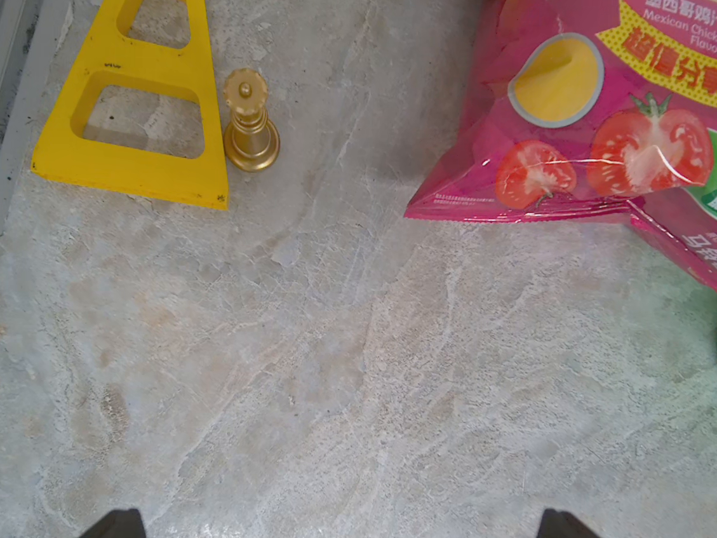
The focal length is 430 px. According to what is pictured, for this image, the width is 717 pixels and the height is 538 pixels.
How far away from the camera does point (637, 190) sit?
0.675 feet

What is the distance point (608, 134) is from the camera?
0.640ft

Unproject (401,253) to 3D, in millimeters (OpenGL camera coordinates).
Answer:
(25, 8, -260)

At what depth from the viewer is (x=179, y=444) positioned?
0.743ft

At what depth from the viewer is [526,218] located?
23.3 cm

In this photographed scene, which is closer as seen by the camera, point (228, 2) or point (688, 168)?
point (688, 168)

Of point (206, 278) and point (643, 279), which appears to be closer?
point (206, 278)

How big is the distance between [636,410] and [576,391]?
0.046 meters

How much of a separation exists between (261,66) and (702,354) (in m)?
0.342

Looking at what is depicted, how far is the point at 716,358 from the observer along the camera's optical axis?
0.304m

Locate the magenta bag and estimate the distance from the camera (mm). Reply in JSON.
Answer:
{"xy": [659, 82], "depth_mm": 195}

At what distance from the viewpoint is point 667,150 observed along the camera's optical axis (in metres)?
0.194

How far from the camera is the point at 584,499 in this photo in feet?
0.906

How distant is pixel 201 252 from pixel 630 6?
23.6 cm

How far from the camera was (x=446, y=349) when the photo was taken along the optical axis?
26.2 centimetres

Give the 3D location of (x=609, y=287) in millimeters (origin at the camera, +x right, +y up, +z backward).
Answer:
(167, -12, -289)

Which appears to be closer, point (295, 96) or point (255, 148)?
point (255, 148)

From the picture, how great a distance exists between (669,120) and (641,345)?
0.156 metres
